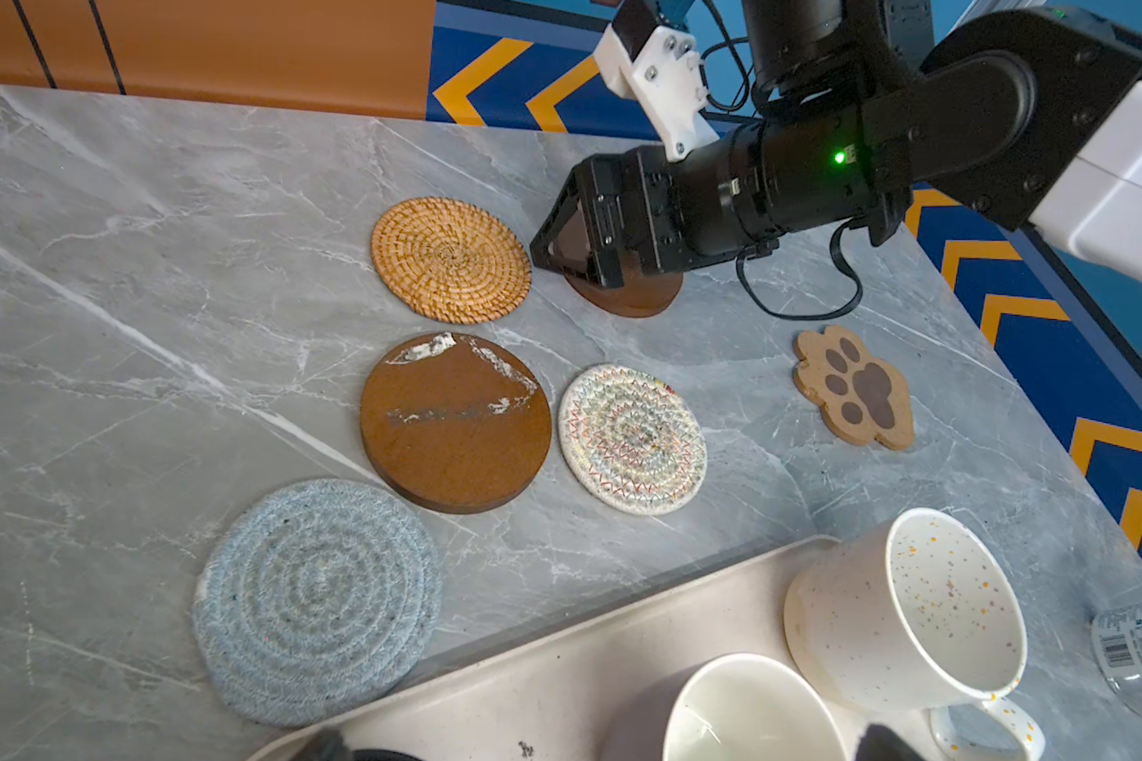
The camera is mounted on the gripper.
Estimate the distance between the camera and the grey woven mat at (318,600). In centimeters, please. Depth: 26.0 cm.
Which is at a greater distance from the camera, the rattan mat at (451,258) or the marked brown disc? The rattan mat is deeper.
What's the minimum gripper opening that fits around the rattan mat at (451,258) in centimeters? I'd put it at 10.8 cm.
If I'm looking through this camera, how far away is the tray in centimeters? I'd say 28.3 cm.
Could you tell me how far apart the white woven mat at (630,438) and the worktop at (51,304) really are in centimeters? Approximately 31.5 cm.
